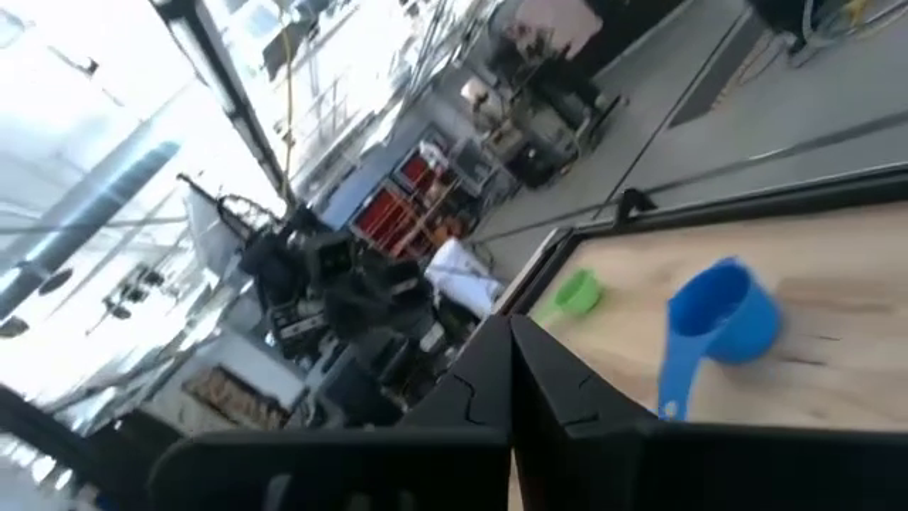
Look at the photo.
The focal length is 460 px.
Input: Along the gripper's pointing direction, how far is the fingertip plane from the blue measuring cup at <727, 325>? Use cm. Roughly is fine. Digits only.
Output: 20
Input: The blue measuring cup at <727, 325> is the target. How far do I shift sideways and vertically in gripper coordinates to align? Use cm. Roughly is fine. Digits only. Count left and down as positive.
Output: -19, 11
